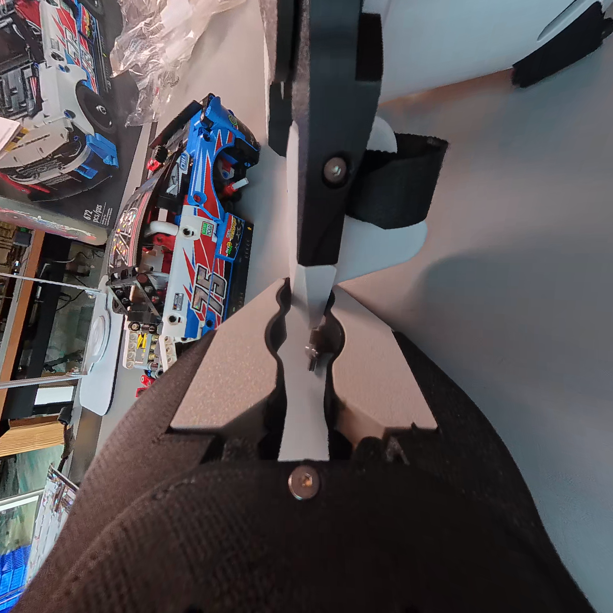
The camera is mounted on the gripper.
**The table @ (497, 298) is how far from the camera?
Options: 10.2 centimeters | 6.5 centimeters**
10.2 centimeters

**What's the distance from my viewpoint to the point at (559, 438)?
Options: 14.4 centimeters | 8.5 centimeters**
8.5 centimeters

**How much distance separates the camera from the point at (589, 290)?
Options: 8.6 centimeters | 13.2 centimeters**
8.6 centimeters

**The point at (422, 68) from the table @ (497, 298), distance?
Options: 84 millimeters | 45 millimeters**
84 millimeters

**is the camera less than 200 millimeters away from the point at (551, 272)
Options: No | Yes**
Yes

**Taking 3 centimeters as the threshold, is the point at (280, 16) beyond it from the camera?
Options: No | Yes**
Yes

